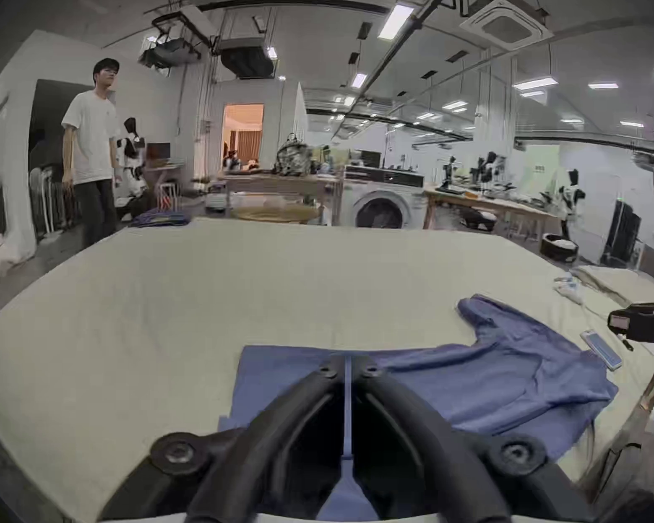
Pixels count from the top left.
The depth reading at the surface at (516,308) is 511 millimetres.
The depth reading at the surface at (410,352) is 382 millimetres.
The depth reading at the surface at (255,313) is 458 millimetres.
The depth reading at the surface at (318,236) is 973 millimetres.
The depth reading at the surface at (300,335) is 414 millimetres.
